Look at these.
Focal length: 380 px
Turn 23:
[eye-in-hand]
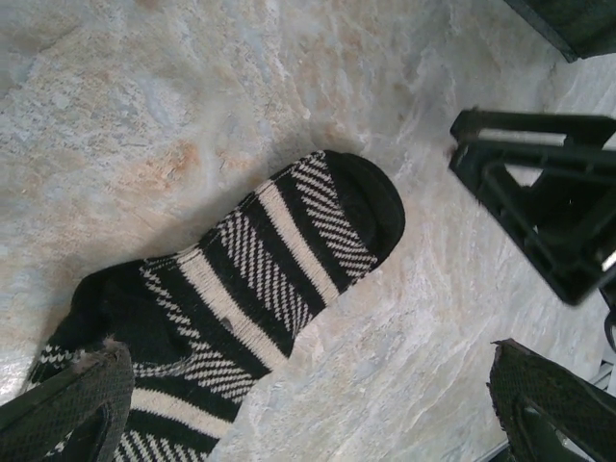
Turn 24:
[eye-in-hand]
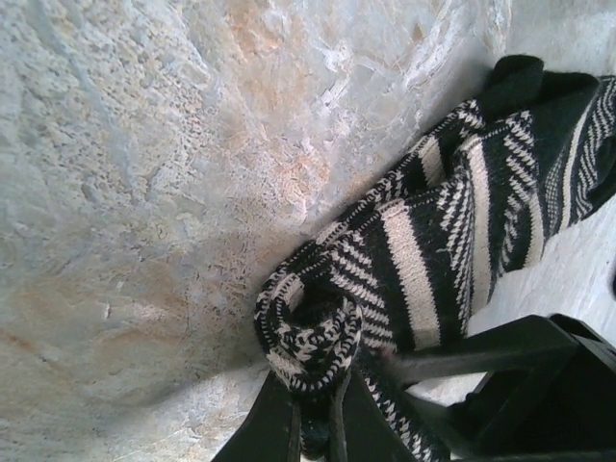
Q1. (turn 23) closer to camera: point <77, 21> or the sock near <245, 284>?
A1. point <77, 21>

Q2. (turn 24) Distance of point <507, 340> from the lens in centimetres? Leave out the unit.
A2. 13.3

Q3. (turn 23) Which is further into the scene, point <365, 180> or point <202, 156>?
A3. point <365, 180>

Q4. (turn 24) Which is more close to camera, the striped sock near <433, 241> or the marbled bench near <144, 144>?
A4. marbled bench

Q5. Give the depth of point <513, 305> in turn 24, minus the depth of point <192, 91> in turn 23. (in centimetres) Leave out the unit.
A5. 7.1

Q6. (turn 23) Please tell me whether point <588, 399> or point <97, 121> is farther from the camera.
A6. point <97, 121>

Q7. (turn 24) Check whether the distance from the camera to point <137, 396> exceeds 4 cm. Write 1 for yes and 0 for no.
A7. 1

